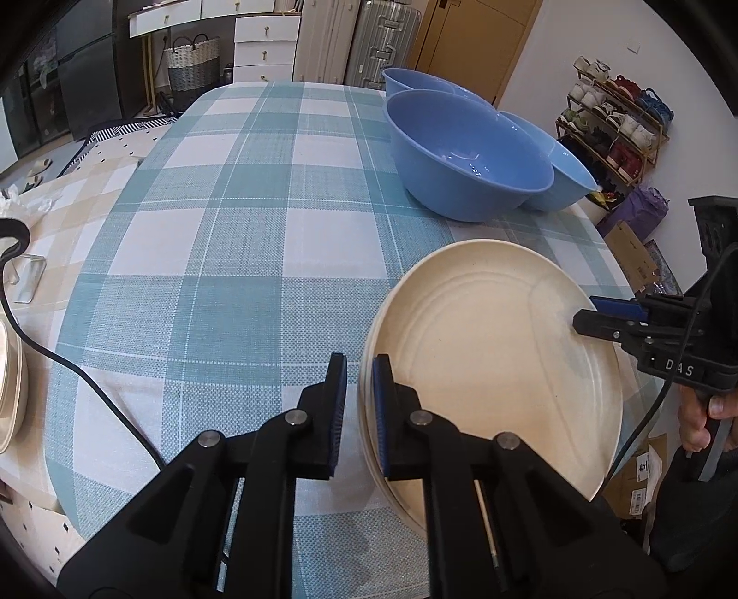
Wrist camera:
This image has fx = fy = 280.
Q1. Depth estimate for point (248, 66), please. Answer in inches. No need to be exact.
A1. 41 inches

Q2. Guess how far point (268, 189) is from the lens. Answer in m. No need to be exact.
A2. 0.23 metres

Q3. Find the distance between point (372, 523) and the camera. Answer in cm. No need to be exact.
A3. 11 centimetres

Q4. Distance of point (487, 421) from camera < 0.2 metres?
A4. yep

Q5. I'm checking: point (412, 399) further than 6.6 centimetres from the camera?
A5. yep

